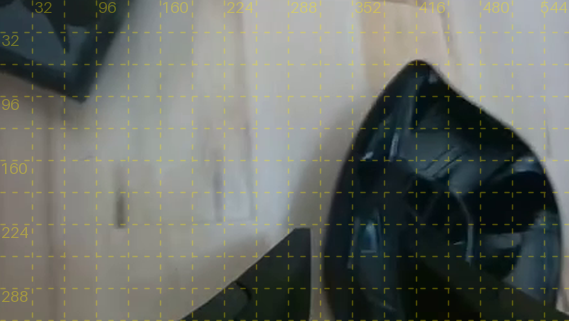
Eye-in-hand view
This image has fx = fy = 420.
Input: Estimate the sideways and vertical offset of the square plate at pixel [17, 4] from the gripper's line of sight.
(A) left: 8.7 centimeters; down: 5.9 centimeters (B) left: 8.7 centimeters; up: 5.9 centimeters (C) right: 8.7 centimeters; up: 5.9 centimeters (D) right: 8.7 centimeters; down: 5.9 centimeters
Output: B
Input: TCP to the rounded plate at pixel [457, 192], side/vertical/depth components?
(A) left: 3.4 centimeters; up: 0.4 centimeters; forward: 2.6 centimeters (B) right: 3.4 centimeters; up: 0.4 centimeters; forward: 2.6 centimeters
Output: B
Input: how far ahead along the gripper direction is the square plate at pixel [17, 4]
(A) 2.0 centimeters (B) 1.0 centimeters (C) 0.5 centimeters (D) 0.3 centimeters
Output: A
